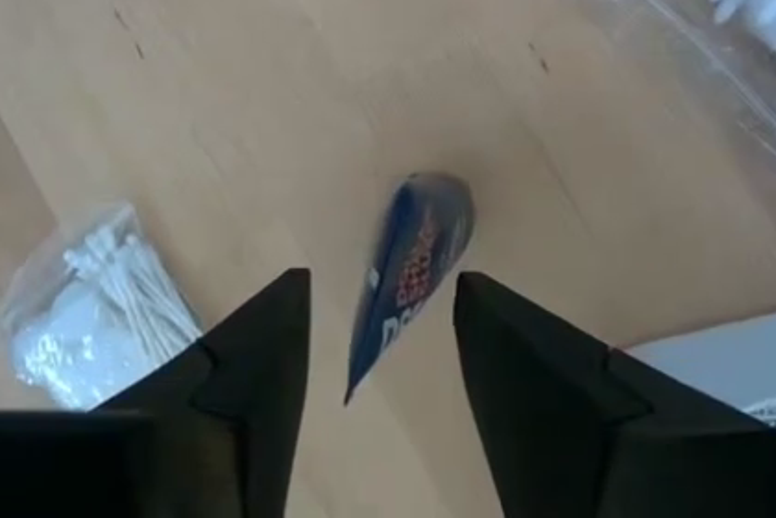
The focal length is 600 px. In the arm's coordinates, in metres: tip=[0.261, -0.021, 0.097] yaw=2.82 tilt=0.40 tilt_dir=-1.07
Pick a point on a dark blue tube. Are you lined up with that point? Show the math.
Dark blue tube: at (405, 269)
Spot straight below the gripper: (395, 279)
Error right in the picture ≈ 0.001 m
Error up in the picture ≈ 0.001 m
Picture right, in the arm's axes = (cos(yaw), sin(yaw)) = (cos(2.82), sin(2.82)) = (-0.949, 0.316)
Picture up, in the arm's axes = (-sin(yaw), cos(yaw)) = (-0.316, -0.949)
Move = error right · picture right + error up · picture up = 0.001 · (-0.949, 0.316) + 0.001 · (-0.316, -0.949) = (-0.001, -0.001) m
New position = tip + move = (0.261, -0.021) + (-0.001, -0.001) = (0.260, -0.022) m
Distance to move = √((-0.001)² + (-0.001)²) = 0.001 m
Lined up (within 0.02 m)? 0.001 < 0.02, so yes
